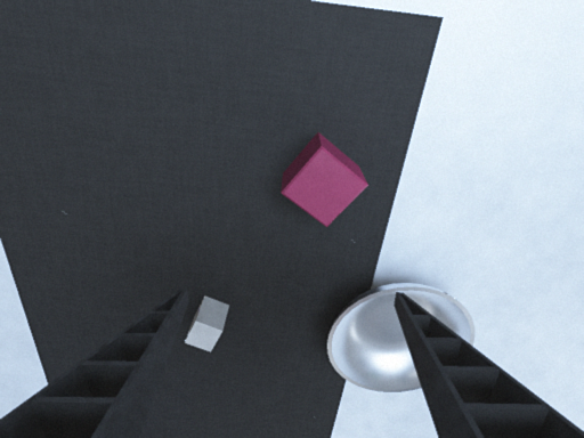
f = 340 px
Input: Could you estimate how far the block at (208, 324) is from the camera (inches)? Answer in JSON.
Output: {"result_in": 9.3}
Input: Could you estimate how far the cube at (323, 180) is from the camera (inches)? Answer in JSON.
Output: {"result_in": 7.1}
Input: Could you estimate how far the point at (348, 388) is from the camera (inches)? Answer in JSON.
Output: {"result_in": 12.0}
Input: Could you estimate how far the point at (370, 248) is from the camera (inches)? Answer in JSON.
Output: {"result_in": 9.3}
